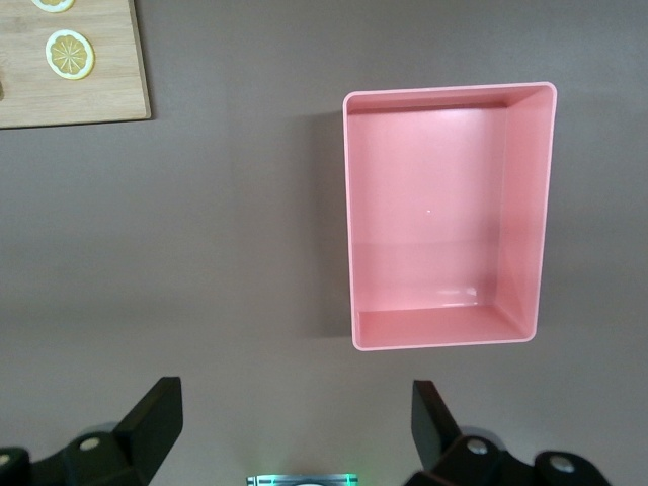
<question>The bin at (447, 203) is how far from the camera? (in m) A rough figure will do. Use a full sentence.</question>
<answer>The bin at (447, 203) appears at a camera distance of 0.57 m.</answer>
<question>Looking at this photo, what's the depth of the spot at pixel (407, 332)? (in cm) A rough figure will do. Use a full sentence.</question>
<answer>Relative to the camera, the spot at pixel (407, 332) sits at a depth of 55 cm.</answer>
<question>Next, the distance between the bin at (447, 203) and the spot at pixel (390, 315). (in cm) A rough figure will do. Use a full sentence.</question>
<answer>A straight line from the bin at (447, 203) to the spot at pixel (390, 315) would be 19 cm long.</answer>
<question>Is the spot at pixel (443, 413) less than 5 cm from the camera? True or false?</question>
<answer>False.</answer>
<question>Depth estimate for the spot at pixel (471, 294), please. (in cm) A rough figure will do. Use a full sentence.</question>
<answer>In camera coordinates, the spot at pixel (471, 294) has a depth of 61 cm.</answer>
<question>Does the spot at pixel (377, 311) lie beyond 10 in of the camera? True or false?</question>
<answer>True.</answer>
